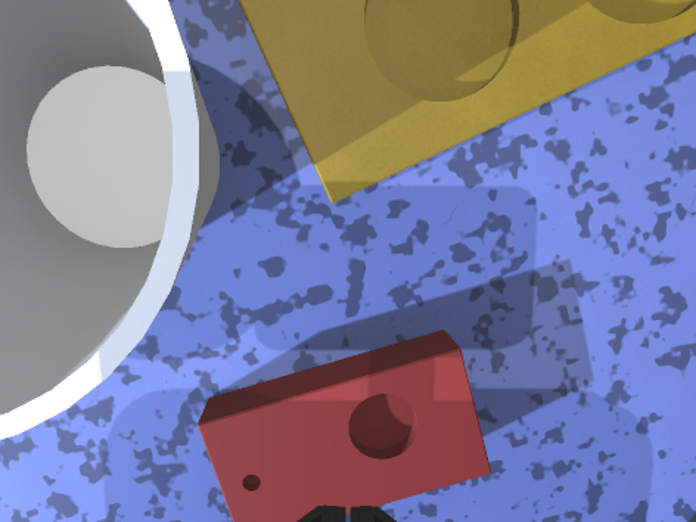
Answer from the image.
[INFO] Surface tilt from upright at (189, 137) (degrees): 90 deg
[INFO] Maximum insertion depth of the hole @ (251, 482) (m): 0.004 meters
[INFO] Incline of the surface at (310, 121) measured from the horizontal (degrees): 0 deg
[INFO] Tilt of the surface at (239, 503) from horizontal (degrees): 0 deg
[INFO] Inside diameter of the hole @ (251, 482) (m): 0.005 meters
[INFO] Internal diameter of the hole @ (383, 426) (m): 0.019 meters
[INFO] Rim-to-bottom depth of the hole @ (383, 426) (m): 0.007 meters
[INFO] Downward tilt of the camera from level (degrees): 81 deg
